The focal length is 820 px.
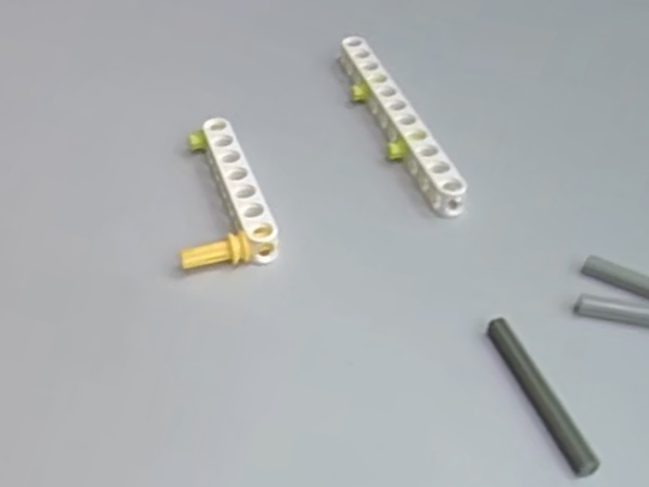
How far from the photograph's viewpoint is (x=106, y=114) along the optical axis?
406 millimetres

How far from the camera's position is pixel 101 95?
0.406 m

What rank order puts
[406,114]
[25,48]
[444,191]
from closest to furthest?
[444,191] < [406,114] < [25,48]

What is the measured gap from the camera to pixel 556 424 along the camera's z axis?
0.200 m

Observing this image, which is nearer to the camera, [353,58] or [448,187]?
[448,187]

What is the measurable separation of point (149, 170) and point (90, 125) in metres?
0.037

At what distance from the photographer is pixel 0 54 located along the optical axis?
0.404m

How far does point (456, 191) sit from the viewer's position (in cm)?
26.4

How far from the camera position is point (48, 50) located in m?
0.405

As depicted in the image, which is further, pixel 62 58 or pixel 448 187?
pixel 62 58

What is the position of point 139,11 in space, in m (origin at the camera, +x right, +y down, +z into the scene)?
(-0.092, -0.116, 0.409)

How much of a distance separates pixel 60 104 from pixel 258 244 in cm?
21.0

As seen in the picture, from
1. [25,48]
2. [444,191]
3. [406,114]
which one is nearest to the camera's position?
[444,191]

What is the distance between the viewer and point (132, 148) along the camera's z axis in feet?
1.328

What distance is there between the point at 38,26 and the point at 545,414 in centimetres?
31.8

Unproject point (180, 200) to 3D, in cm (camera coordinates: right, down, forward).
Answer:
(-7.2, -2.1, 41.1)

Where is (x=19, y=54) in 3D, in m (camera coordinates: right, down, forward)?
(-0.150, -0.093, 0.405)

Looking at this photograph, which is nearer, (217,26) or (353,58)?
(353,58)

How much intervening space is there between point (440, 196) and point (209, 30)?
0.199 meters

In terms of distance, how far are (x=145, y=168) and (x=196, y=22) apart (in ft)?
0.257

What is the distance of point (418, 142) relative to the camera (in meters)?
0.281

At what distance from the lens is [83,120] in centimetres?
40.8
